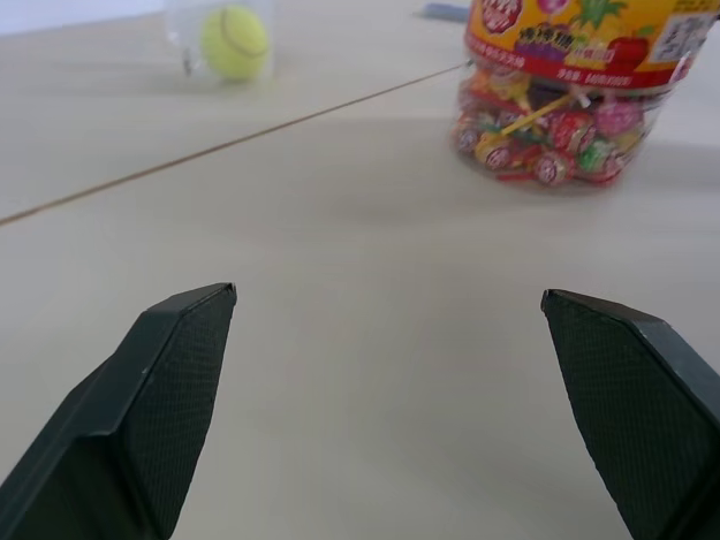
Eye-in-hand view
Operator: Estimate depth: the spot at pixel (505, 184). I need it in centimeters.
Robot: 28.2
Operator: What's farther from the viewpoint: the spot at pixel (114, 379) or the spot at pixel (578, 126)?
Robot: spot at pixel (578, 126)
Operator: Estimate the distance from the camera to the spot at pixel (159, 327). I need it in centimeters.
Robot: 7.0
Operator: distance from camera to the spot at pixel (10, 479), in centimeters?
Robot: 5.2
Operator: 10 cm: is the spot at pixel (547, 77) farther than that from the camera? Return a boolean.
Robot: True
Operator: Let me know the depth of the spot at pixel (461, 119). I need it in centimeters.
Robot: 29.6
